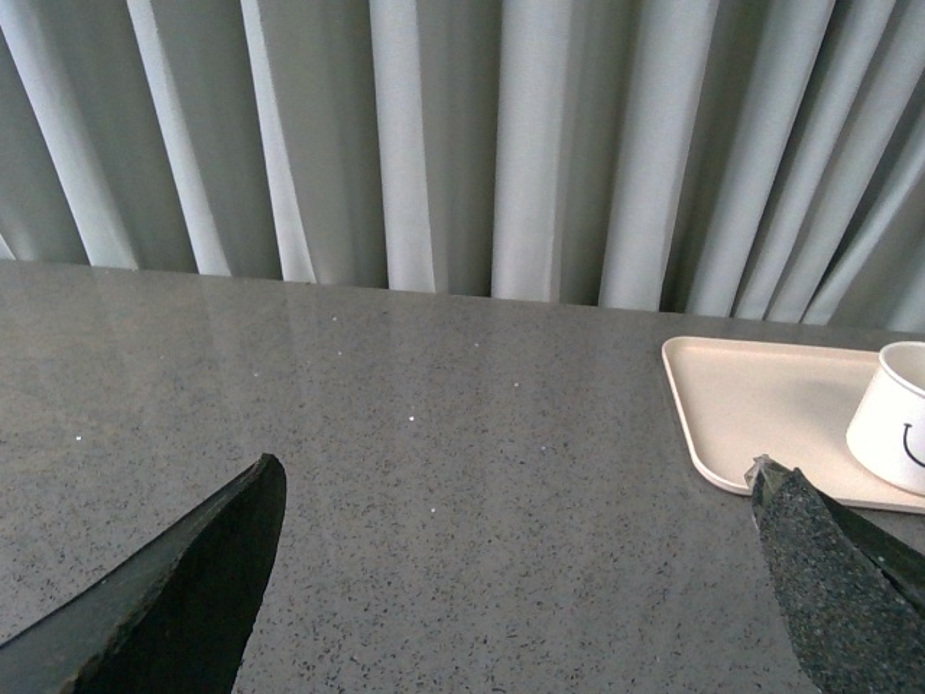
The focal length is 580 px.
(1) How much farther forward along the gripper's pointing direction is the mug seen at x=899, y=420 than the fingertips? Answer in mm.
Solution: approx. 241 millimeters
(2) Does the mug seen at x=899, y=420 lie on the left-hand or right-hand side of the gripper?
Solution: right
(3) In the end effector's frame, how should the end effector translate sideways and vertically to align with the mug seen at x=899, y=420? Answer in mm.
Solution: 295 millimeters right / 167 millimeters down
